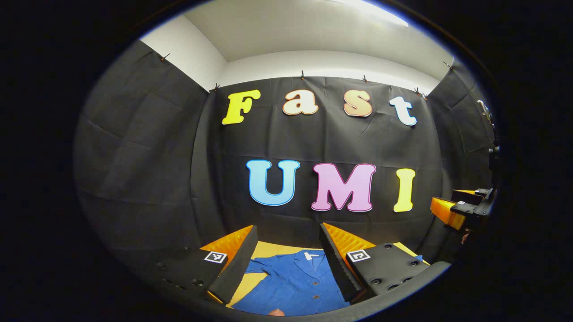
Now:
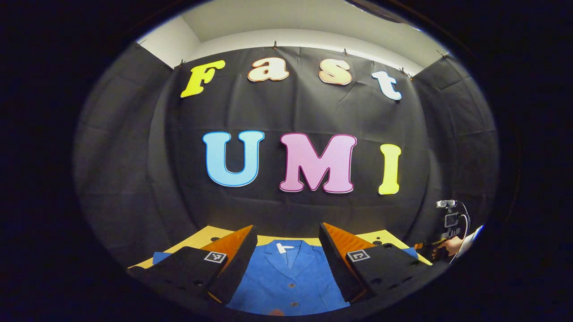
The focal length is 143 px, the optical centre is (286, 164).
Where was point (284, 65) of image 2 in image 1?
[313, 98]
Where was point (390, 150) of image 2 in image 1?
[405, 173]
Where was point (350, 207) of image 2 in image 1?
[368, 223]
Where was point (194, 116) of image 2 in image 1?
[238, 144]
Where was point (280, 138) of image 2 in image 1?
[313, 167]
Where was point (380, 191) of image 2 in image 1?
[395, 209]
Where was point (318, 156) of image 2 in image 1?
[344, 182]
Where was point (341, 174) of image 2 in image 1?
[362, 196]
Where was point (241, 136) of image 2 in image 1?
[280, 164]
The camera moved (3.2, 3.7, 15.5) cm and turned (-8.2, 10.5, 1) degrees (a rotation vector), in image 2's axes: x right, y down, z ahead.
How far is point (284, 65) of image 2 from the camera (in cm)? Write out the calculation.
Same point in image 1: (313, 98)
Lens distortion: too large to triangulate
Estimated depth ≈ 66.4 cm
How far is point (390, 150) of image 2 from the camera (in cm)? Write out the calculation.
Same point in image 1: (405, 173)
Lens distortion: too large to triangulate
Estimated depth ≈ 61.9 cm
